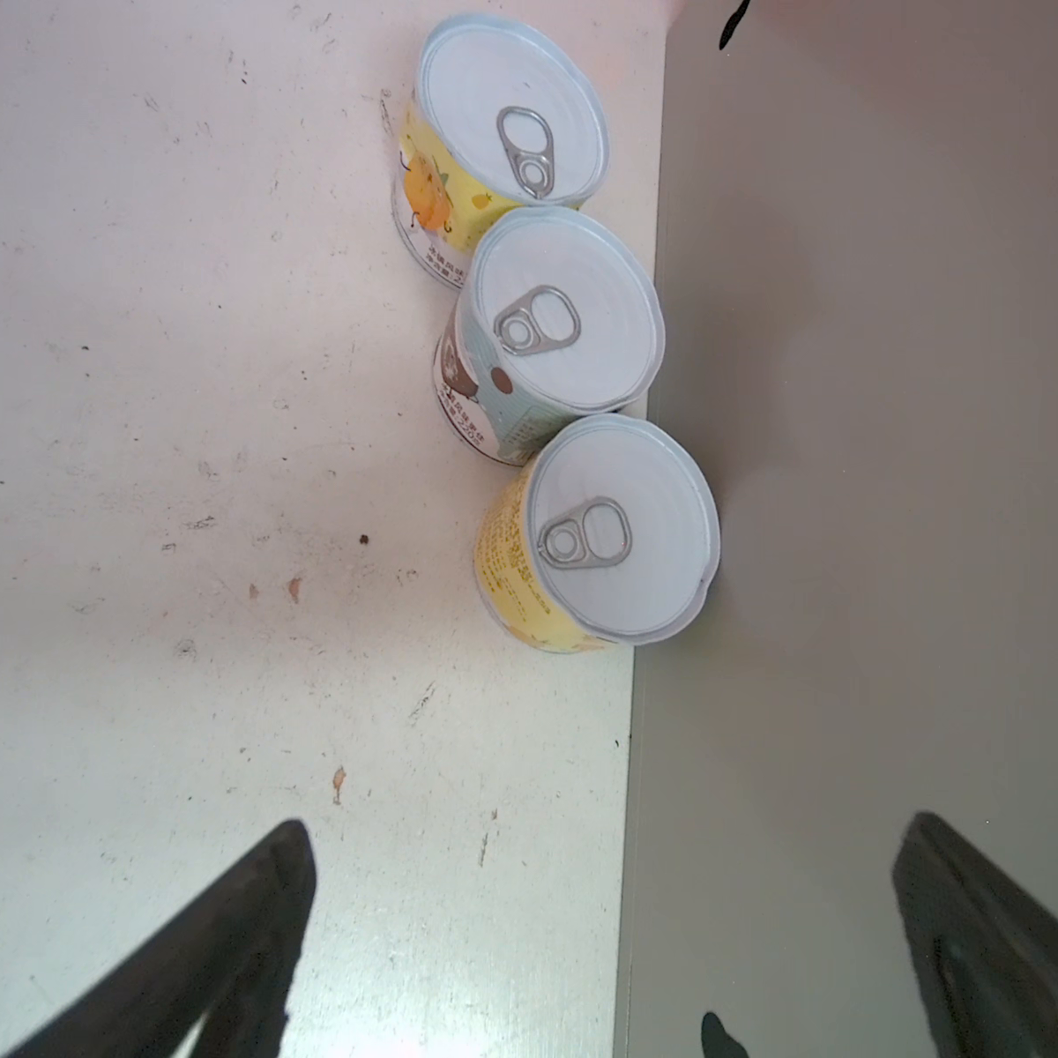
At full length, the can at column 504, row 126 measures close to 0.087m.
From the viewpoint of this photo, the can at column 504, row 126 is 0.216m away.
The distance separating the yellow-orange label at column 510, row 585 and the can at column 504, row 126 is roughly 0.156m.
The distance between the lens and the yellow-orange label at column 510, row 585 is 0.208m.
